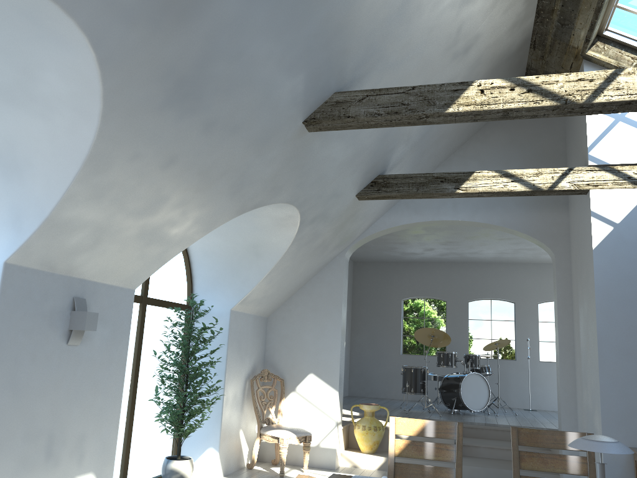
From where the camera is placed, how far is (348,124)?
4214 millimetres

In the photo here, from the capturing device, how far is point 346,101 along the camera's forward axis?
4.15m

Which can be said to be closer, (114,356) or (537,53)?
(114,356)

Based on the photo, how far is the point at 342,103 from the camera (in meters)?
4.15

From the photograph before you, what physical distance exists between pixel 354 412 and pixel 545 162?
4.62 metres

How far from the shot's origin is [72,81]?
275cm

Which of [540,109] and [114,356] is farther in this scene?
[114,356]

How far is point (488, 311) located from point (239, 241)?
23.9 feet

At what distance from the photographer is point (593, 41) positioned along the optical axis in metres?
5.60

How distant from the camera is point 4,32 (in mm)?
2504

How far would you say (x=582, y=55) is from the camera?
18.5ft

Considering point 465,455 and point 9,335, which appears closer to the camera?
point 9,335

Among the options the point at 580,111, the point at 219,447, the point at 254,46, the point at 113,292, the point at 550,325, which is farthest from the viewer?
the point at 550,325

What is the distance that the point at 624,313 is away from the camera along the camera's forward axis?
510cm

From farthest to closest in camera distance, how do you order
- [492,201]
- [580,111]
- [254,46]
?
[492,201] → [580,111] → [254,46]

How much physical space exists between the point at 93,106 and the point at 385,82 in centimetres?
251

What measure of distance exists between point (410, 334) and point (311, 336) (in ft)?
17.5

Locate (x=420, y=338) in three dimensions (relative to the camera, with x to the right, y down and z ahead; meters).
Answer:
(1.75, 1.70, 9.48)

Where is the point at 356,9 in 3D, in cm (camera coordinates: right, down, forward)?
(24, -149, 359)

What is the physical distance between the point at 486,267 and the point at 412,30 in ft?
27.4

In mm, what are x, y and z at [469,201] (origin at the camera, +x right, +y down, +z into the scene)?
(1907, -468, 6975)

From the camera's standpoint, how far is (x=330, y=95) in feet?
13.7

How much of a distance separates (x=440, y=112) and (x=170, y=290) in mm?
3558
